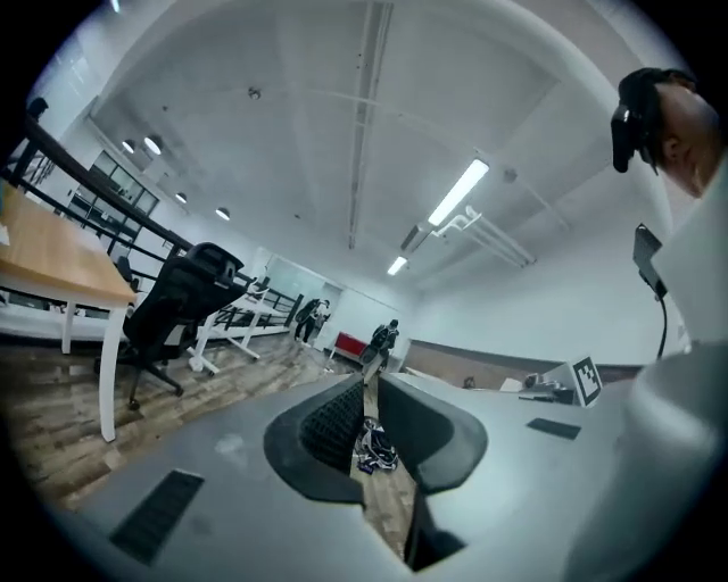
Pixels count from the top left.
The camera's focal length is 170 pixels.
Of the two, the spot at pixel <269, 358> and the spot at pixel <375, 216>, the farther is the spot at pixel <375, 216>.
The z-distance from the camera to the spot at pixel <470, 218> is 2.03 m.
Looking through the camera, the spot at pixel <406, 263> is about 4.18 m away.
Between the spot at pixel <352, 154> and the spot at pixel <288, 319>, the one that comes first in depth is the spot at pixel <352, 154>.
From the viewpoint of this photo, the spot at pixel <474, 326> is 2.70 m away.
